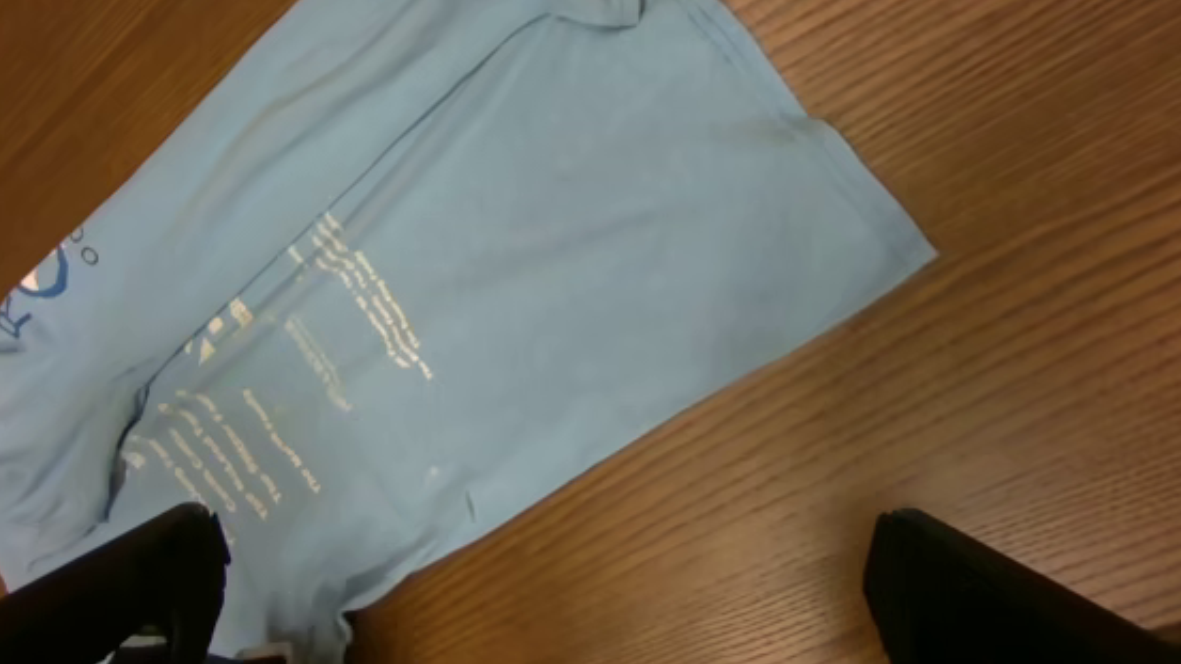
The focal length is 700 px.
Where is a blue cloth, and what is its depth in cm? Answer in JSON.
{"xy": [500, 214], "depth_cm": 39.2}
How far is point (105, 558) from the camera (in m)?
0.073
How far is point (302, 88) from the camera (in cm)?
42.0
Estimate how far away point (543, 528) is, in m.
0.414
